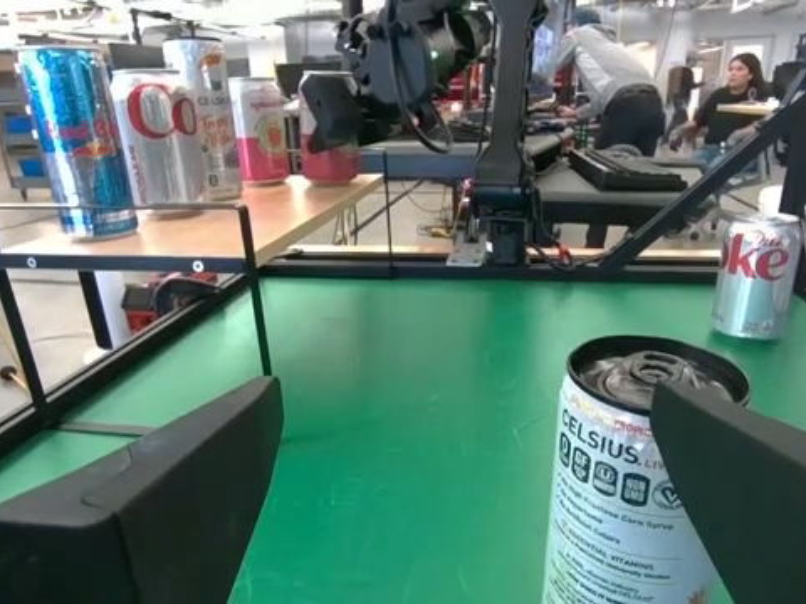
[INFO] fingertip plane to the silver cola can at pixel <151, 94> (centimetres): 37.6
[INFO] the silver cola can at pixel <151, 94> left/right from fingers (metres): 0.230 left
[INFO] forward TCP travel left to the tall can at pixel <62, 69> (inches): 11.8
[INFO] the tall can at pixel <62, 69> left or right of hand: left
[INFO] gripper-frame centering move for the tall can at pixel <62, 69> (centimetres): 25.3 left, 8.3 up
